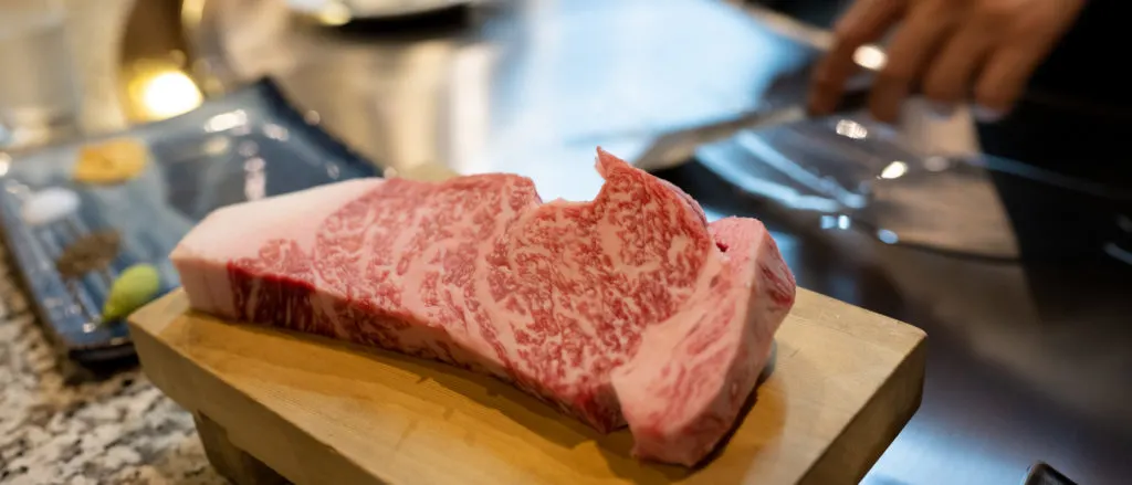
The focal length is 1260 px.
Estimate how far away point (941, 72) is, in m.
0.667
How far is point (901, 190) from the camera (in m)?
0.648
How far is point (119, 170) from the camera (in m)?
0.663
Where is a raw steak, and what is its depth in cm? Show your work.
Position in the image: (521, 290)
Endpoints: (186, 240), (774, 330)
Size in pixels = √((774 − 186)² + (330 − 240)²) = 595 px
Actual size ≈ 22.0 cm
Depth = focal length × actual size / size in pixels = 1260 × 22.0 / 595 = 46.6 cm
